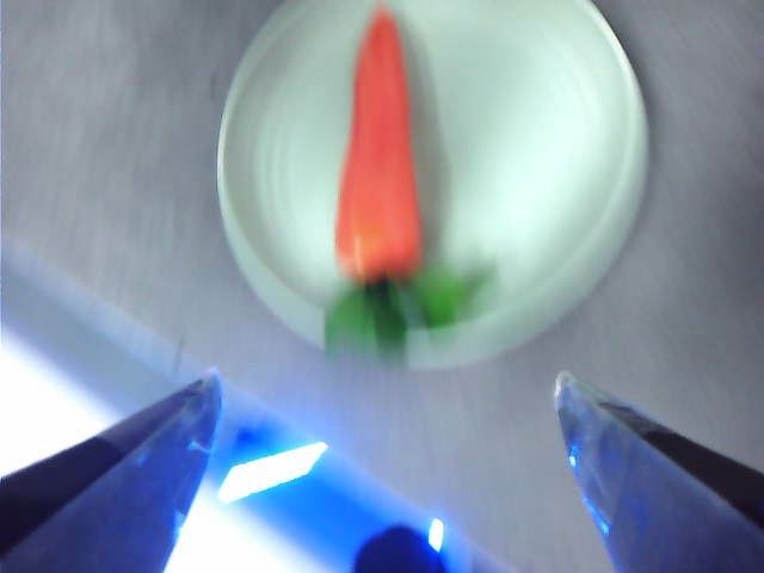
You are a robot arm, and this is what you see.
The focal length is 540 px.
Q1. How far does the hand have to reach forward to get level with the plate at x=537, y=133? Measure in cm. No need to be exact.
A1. 15 cm

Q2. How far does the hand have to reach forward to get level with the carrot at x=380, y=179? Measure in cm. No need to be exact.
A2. 13 cm

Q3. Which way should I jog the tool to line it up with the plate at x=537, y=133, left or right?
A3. Right

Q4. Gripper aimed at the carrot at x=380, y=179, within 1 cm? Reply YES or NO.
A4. NO

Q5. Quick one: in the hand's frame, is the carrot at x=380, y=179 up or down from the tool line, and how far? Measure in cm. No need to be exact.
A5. Up by 3 cm

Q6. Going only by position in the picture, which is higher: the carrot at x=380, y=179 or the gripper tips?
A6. The carrot at x=380, y=179

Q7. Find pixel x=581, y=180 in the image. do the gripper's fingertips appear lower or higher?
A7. Lower

